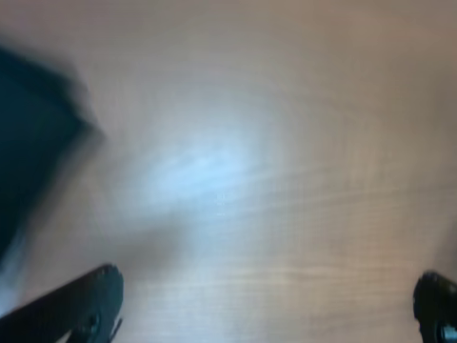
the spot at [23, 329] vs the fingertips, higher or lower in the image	lower
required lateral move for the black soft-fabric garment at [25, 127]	left
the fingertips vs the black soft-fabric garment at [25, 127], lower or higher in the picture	lower
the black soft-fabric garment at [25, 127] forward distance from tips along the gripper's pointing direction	182 mm
